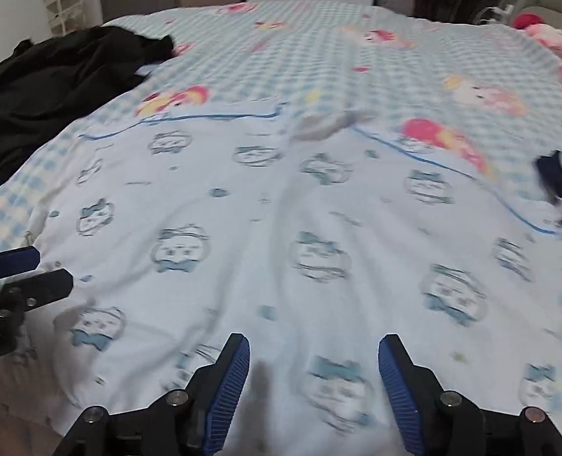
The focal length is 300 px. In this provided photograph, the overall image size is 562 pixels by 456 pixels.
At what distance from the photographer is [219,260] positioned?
0.186 meters

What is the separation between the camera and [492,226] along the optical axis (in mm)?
193

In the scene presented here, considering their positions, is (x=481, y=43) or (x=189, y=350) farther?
(x=481, y=43)

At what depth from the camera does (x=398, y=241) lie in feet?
0.605

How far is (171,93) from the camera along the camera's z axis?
0.385 metres

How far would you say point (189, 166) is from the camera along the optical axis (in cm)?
25.0

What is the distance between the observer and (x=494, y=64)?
46.3 centimetres

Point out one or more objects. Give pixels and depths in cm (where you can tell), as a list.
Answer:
- black garment [65, 93]
- pale blue cat-print garment [313, 248]: 18.2 cm

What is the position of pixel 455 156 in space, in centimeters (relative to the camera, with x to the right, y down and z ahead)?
(17.1, -7.6, 25.8)

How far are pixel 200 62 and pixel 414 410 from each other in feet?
1.950

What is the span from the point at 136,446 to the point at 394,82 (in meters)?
0.504

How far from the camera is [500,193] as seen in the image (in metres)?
0.228

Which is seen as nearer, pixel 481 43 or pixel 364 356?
pixel 364 356

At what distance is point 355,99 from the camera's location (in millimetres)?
346

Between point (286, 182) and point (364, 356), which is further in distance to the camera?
point (286, 182)

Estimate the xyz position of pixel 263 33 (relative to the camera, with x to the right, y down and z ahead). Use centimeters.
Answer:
(-5.7, -49.5, 64.2)

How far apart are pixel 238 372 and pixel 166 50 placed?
0.650 metres
